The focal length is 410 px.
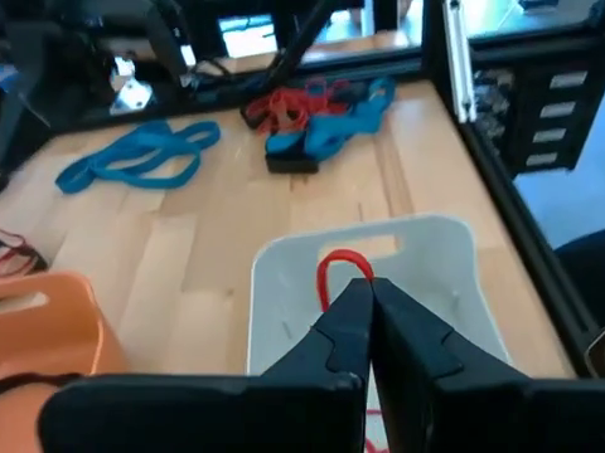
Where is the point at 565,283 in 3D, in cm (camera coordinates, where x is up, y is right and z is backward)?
(-4.3, 19.6, -28.9)

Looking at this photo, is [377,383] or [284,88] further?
[284,88]

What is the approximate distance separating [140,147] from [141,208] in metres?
0.10

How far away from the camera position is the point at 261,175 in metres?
0.45

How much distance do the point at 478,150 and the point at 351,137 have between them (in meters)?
0.14

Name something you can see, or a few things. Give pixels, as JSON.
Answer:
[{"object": "red rubber band", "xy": [345, 268]}]

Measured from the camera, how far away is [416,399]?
0.06 meters

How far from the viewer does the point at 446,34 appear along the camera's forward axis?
464 mm

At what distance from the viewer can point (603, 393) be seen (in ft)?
0.11

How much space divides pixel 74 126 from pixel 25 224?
0.18 m

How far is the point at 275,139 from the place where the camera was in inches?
17.91

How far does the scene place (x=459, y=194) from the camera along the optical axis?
38.2 cm

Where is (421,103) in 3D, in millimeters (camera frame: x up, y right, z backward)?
(153, 149, -501)

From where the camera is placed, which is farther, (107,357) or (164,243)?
(164,243)

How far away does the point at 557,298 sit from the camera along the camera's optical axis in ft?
0.93

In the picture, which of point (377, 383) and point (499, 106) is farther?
point (499, 106)

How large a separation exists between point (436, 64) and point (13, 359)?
21.25 inches

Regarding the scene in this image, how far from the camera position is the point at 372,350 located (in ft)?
0.28
